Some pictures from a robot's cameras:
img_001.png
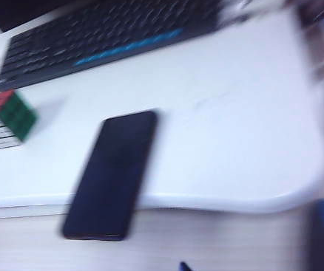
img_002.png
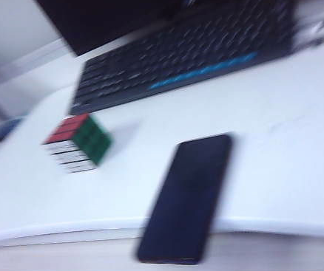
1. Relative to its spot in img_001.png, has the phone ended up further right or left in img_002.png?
Right.
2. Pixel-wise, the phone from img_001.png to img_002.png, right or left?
Right.
